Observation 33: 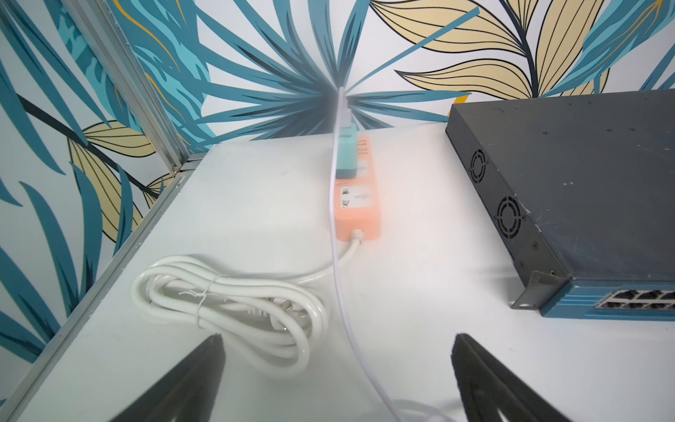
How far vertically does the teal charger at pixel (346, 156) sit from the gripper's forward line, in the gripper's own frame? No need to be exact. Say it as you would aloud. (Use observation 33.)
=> Two centimetres up
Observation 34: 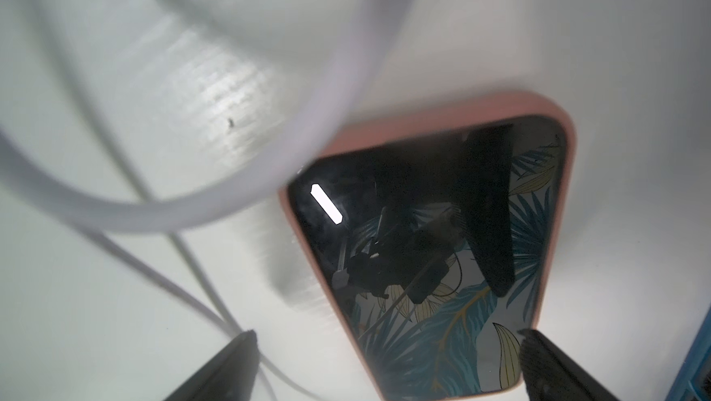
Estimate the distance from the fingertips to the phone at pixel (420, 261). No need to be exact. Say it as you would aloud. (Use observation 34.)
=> Three centimetres
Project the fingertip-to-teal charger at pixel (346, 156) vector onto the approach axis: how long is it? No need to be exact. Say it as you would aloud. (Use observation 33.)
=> Eighteen centimetres
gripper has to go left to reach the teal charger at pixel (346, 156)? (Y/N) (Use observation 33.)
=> N
